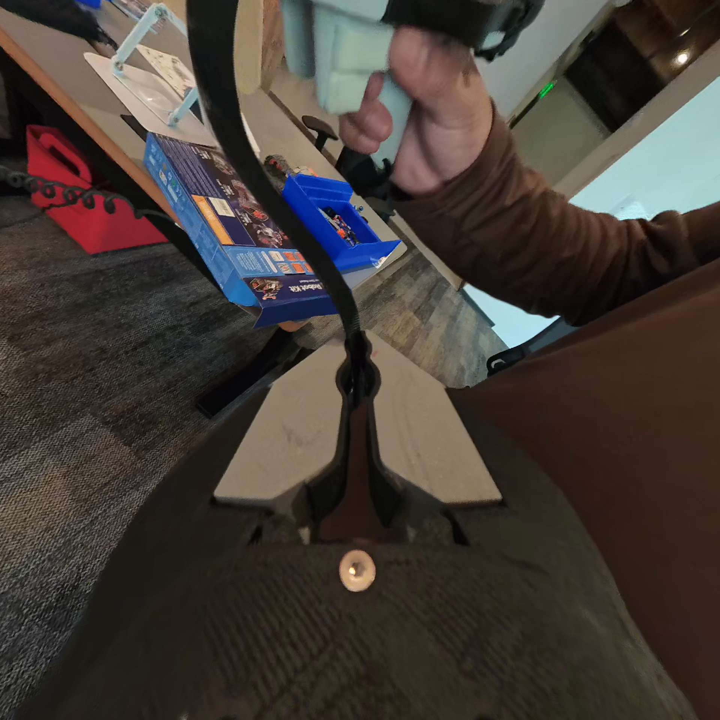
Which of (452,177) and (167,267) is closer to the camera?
(452,177)

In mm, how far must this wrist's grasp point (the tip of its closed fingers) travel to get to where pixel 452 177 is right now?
152

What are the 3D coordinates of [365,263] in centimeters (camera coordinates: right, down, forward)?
(1.6, -26.7, 83.6)

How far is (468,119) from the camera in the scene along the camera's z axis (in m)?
0.180

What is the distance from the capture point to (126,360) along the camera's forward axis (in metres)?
1.019

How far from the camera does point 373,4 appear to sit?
0.369 ft

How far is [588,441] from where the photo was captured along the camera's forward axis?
17.4 cm

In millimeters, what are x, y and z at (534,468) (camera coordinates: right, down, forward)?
(41, 25, 71)

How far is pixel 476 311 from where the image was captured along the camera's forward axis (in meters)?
3.471

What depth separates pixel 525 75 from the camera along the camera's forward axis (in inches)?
164.15

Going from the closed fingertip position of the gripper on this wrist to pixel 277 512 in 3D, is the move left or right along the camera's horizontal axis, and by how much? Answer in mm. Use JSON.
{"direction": "left", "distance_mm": 17}

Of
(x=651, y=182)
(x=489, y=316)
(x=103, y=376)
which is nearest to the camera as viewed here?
(x=103, y=376)

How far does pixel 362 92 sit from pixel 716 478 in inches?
9.51

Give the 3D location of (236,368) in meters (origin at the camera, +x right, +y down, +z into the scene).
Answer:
(-0.514, 0.037, 1.252)

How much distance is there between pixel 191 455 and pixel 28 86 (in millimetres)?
958

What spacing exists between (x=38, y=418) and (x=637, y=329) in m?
1.235

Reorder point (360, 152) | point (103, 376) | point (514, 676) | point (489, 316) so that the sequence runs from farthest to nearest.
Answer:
point (489, 316)
point (103, 376)
point (360, 152)
point (514, 676)

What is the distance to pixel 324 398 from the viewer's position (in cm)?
9.2

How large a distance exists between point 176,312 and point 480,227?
1284 millimetres

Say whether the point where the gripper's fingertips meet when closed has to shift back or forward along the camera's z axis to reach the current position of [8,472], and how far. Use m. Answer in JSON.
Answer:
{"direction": "forward", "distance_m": 0.581}

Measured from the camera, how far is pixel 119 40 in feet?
2.288

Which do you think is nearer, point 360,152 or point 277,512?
point 277,512

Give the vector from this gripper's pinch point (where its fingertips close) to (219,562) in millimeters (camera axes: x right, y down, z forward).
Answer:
(-23, 49, -101)

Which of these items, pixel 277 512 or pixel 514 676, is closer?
pixel 514 676

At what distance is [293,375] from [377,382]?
28 mm

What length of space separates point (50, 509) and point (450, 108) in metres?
1.119

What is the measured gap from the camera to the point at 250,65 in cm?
58.6
